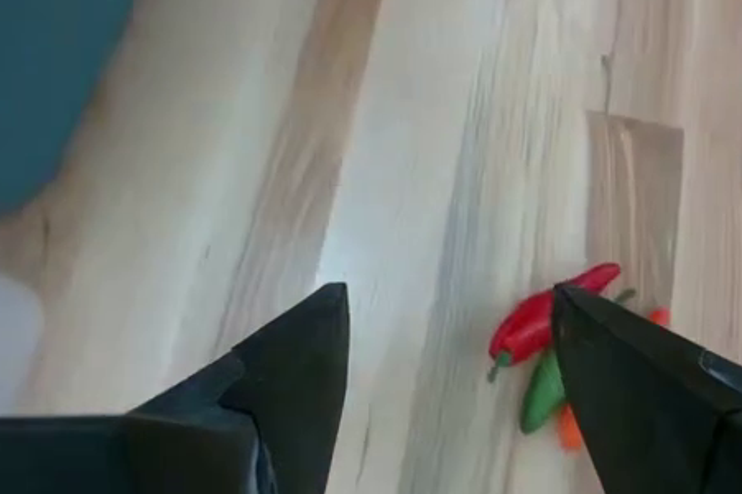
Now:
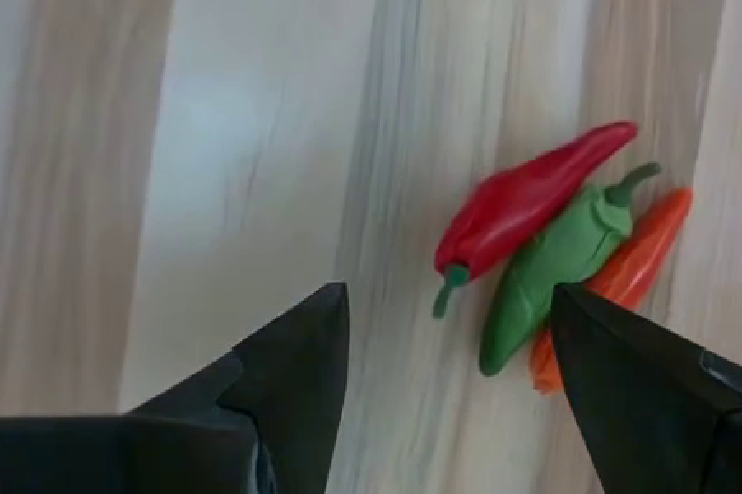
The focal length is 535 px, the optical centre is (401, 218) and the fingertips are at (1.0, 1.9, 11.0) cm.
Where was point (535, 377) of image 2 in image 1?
[560, 436]
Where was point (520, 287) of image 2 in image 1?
[548, 373]
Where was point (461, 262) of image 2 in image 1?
[506, 349]
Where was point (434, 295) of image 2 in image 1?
[487, 370]
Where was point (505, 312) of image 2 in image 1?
[538, 388]
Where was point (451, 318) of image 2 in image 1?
[501, 392]
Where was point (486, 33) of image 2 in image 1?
[522, 208]
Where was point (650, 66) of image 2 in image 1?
[632, 228]
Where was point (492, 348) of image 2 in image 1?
[529, 412]
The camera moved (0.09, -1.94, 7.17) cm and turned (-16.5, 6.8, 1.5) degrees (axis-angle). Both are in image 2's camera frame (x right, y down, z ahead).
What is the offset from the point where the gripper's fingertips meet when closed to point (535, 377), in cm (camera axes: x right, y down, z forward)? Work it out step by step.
Same point in image 1: (560, 436)
Lens distortion: small
Without the rotation = (560, 436) rotated by (16.5, -6.8, -1.5) degrees = (488, 265)
Parallax in y = 265 - 377 = -112 px
Pixels from centre = 265 - 218 = 47 px
Depth = (focal length * move down - pixels from centre * move ahead) / parallax = (535 * (-1.94) - 47 * 7.17) / (-112) = (-1037.9 - 336.99) / (-112) = -1374.89 / (-112) = 12.3 cm
Right of the camera = (x - centre x) * depth / focal length = (535 - 401) * 12.3 / 535 = 3.1 cm
Down from the camera = (y - centre y) * depth / focal length = (377 - 218) * 12.3 / 535 = 3.7 cm
From the fingertips = (right, down, depth) - fingertips = (3.1, 3.7, 12.3) - (1.0, 1.9, 11.0) = (2.1, 1.8, 1.3) cm
Between the fingers? no
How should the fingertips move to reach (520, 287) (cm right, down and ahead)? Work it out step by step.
Same point in image 1: (548, 373)
Lens distortion: small
Without the rotation = (548, 373) rotated by (16.5, -6.8, -1.5) degrees = (479, 210)
Parallax in y = 210 - 287 = -77 px
Pixels from centre = 210 - 218 = -8 px
Depth = (focal length * move down - pixels from centre * move ahead) / parallax = (535 * (-1.94) - (-8) * 7.17) / (-77) = (-1037.9 - (-57.36)) / (-77) = -980.54 / (-77) = 12.7 cm
Right of the camera = (x - centre x) * depth / focal length = (520 - 401) * 12.7 / 535 = 2.8 cm
Down from the camera = (y - centre y) * depth / focal length = (287 - 218) * 12.7 / 535 = 1.6 cm
From the fingertips = (right, down, depth) - fingertips = (2.8, 1.6, 12.7) - (1.0, 1.9, 11.0) = (1.8, -0.3, 1.7) cm
Between the fingers? no
